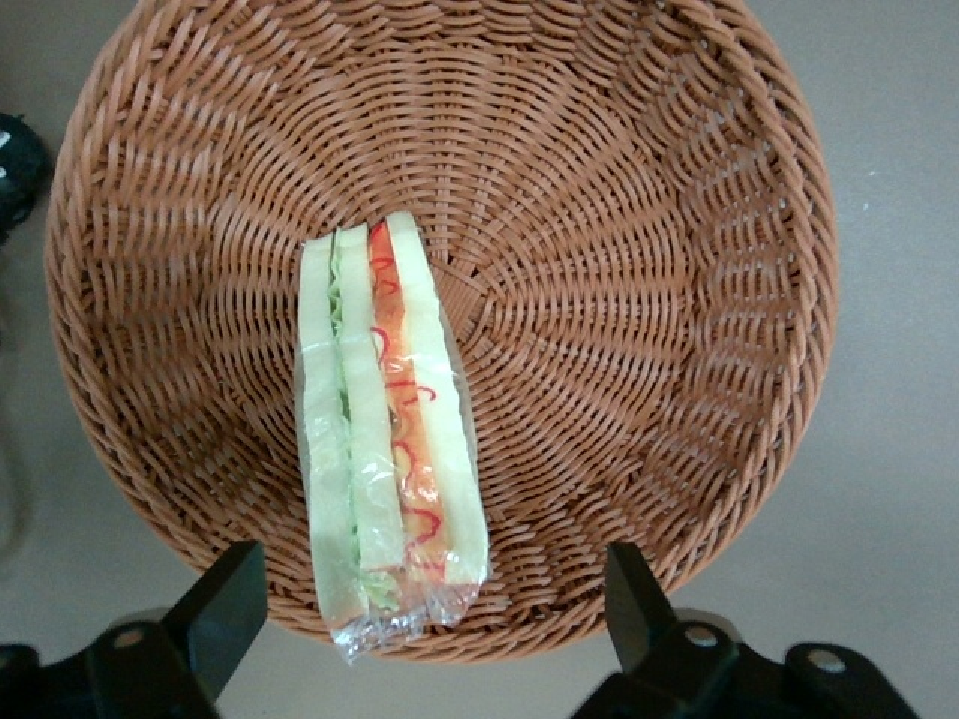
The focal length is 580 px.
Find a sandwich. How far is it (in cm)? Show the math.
Pixel: (382, 450)
Opposite edges: (299, 445), (472, 422)
Apparent size = √((472 − 299)² + (445 − 422)²) = 175 px
Physical size ≈ 5.4 cm
Distance = focal length × physical size / apparent size = 580 × 5.4 / 175 = 17.9 cm
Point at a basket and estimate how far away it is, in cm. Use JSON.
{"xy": [675, 300], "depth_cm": 25.1}
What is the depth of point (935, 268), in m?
0.264
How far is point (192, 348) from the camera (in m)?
0.257
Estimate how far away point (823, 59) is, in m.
0.247
